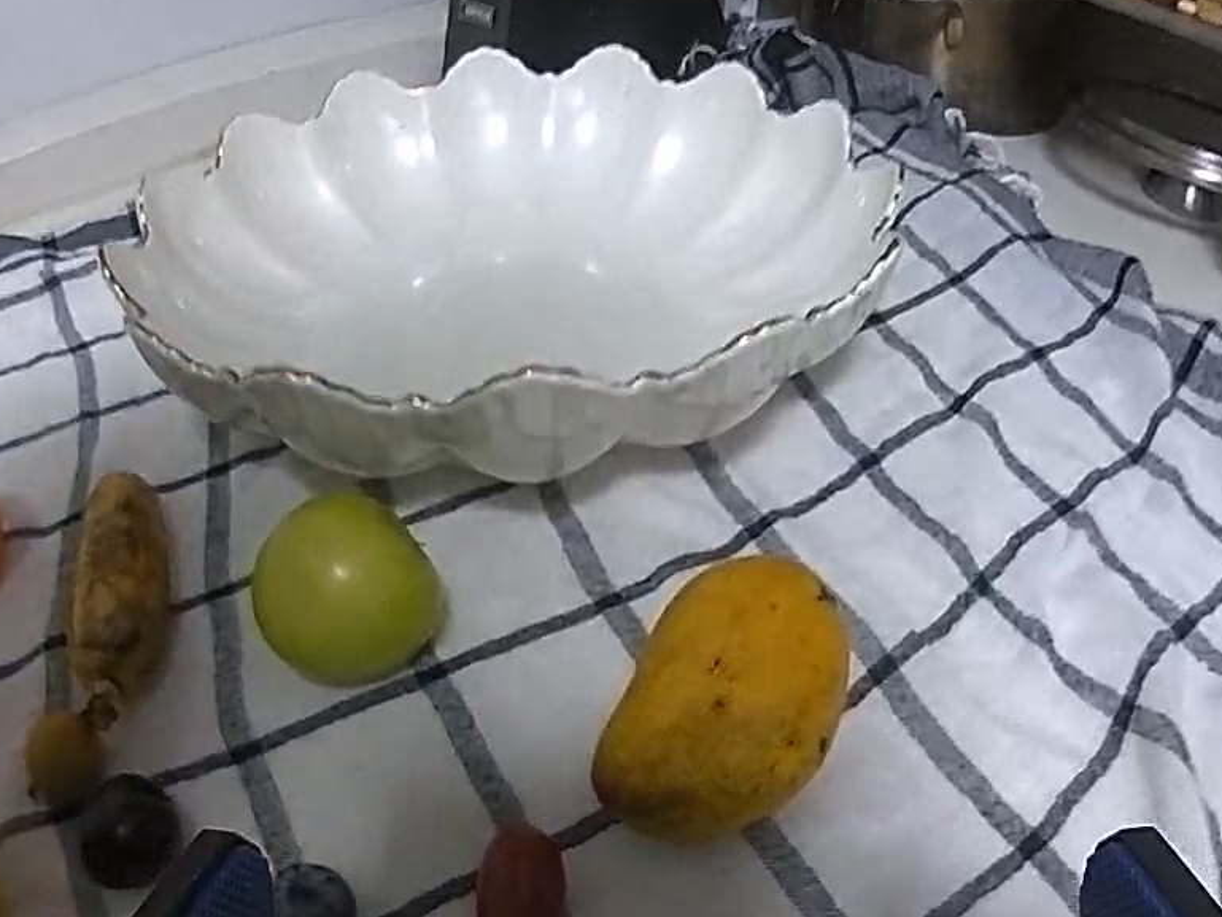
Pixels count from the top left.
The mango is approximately 0.049m in width.
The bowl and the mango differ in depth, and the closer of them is the mango.
